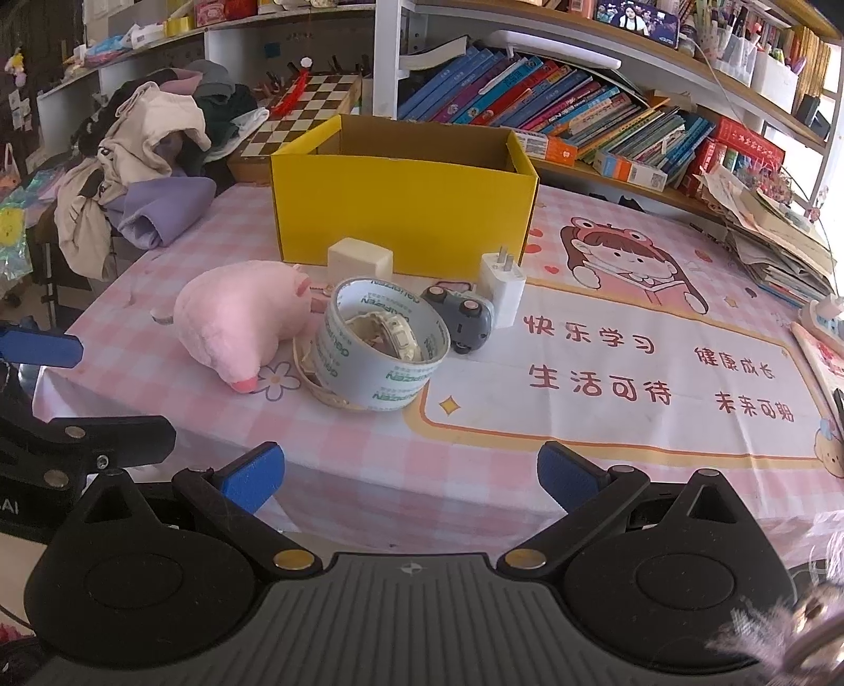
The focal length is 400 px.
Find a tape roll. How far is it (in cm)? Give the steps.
Pixel: (362, 374)
Edge pixels: (325, 317), (430, 375)
Span in the image = √((430 − 325)² + (375 − 317)²) = 120 px
Actual span ≈ 7.2 cm
Depth = focal length × actual span / span in the image = 400 × 7.2 / 120 = 24.0 cm
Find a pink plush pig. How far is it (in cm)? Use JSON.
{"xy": [232, 315], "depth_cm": 23.6}
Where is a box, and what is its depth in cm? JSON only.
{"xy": [435, 193], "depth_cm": 31.9}
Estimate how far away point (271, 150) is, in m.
0.533
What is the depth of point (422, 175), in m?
0.309
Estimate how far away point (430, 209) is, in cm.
33.1
